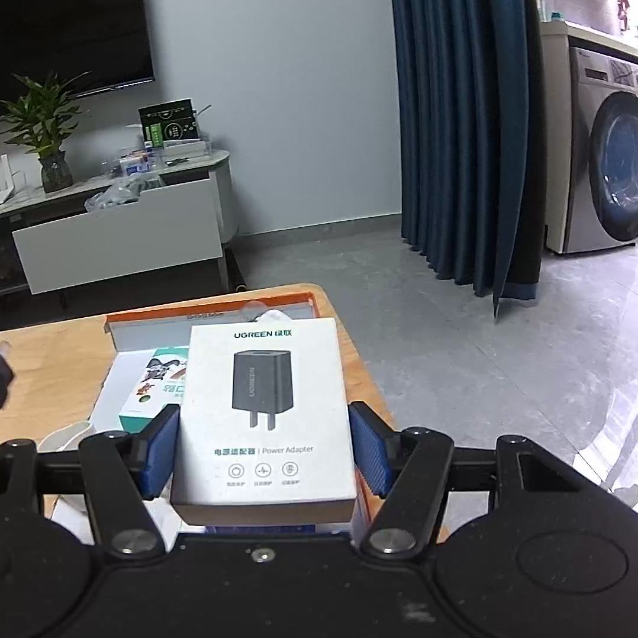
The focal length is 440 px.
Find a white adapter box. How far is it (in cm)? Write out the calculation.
Pixel: (265, 449)
Edges: (180, 429), (348, 419)
Span in pixels = √((348 − 180)² + (429 − 419)²) = 168 px
Real span ≈ 5.0 cm
Depth = focal length × real span ÷ span in pixels = 440 × 5.0 ÷ 168 = 13.1 cm
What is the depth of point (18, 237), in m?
1.121
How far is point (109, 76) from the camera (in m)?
1.314
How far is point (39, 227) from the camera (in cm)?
112.5
